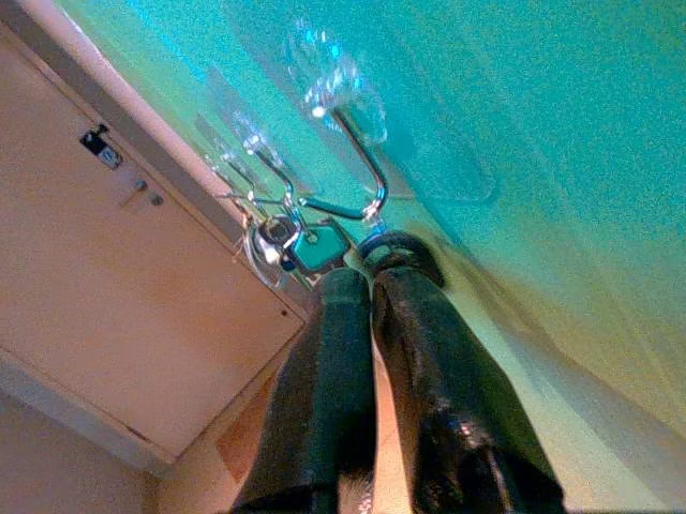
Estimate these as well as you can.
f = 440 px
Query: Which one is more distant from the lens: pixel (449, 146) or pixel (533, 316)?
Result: My answer is pixel (533, 316).
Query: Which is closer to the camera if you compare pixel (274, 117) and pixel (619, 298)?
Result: Pixel (619, 298).
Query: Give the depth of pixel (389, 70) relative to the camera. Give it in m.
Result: I'd estimate 0.065m.
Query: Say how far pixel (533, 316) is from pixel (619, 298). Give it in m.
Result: The distance is about 0.025m.
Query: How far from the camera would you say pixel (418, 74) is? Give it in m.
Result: Its depth is about 0.061m.
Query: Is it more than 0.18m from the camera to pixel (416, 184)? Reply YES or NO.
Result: NO
